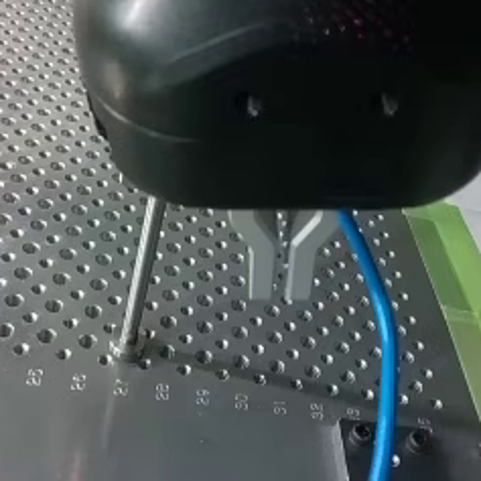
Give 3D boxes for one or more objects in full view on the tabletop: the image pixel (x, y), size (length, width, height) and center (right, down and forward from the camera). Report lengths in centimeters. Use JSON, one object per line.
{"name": "metal rod", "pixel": [128, 346], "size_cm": [1.4, 1.0, 9.5], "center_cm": [-4.5, 2.2, 28.1]}

